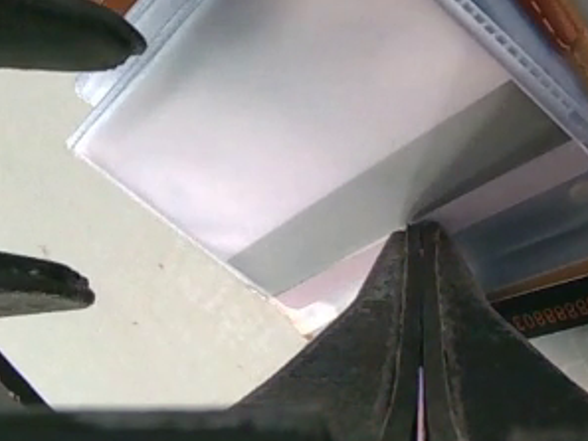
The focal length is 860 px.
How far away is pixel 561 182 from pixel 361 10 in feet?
0.13

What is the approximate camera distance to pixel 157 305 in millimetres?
239

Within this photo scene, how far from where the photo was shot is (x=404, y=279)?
0.12 meters

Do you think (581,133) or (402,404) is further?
(581,133)

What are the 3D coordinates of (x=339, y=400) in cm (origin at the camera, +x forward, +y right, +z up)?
(7.9, 0.4, -1.6)

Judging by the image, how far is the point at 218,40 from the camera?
13.9 cm

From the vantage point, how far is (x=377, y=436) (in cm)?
6.9

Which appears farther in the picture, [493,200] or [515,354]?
[493,200]

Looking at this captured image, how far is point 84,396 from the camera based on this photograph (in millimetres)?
309

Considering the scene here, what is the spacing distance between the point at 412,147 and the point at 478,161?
0.036 feet

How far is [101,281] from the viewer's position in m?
0.25

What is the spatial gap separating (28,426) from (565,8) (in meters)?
0.10

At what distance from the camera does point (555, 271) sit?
5.00 inches

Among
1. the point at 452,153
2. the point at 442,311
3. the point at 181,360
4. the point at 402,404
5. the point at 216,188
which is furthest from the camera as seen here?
the point at 181,360

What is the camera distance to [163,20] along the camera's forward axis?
14.7 cm

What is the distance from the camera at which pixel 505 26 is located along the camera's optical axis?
0.11 meters

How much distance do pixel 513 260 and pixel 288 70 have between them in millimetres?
47

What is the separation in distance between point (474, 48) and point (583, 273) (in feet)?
0.12

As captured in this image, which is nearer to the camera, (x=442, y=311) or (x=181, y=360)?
(x=442, y=311)

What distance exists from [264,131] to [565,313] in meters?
0.06

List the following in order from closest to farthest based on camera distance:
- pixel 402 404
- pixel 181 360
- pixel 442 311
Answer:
pixel 402 404, pixel 442 311, pixel 181 360

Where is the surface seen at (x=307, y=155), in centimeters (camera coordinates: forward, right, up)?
(14.7, 0.3, 1.1)

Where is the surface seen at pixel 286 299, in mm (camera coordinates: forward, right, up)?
(179, -1, -16)
